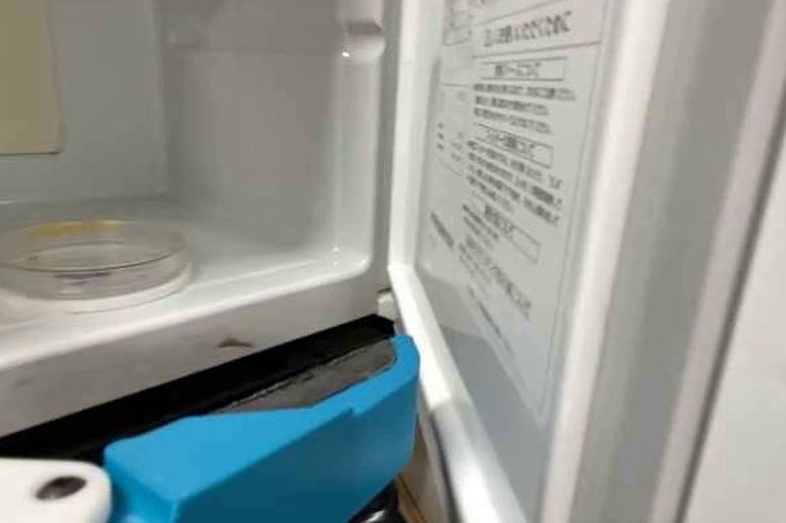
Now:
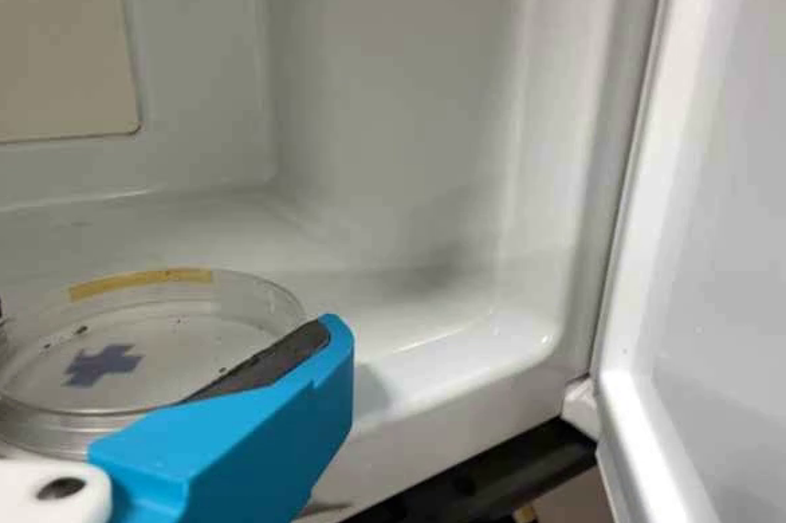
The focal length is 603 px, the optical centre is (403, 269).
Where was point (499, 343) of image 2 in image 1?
[336, 267]
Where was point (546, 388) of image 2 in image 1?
[366, 294]
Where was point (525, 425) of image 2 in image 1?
[354, 315]
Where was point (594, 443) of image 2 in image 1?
[396, 329]
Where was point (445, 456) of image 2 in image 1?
[308, 326]
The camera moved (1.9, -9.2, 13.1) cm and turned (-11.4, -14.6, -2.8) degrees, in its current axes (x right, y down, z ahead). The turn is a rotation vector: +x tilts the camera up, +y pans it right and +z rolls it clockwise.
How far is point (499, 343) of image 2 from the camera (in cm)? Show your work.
In image 1: (336, 267)
Lens distortion: small
Without the rotation = (336, 267) rotated by (11.4, 14.6, 2.8) degrees = (494, 145)
Parallax in y = 145 - 343 = -198 px
Pixels from centre = 145 - 269 = -124 px
Depth = (focal length * move down - pixels from centre * move ahead) / parallax = (603 * (-9.2) - (-124) * 13.1) / (-198) = (-5547.6 - (-1624.4)) / (-198) = -3923.2 / (-198) = 19.8 cm
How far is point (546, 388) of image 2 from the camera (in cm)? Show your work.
In image 1: (366, 294)
Lens distortion: small
Without the rotation = (366, 294) rotated by (11.4, 14.6, 2.8) degrees = (524, 174)
Parallax in y = 174 - 388 = -214 px
Pixels from centre = 174 - 269 = -95 px
Depth = (focal length * move down - pixels from centre * move ahead) / parallax = (603 * (-9.2) - (-95) * 13.1) / (-214) = (-5547.6 - (-1244.5)) / (-214) = -4303.1 / (-214) = 20.1 cm
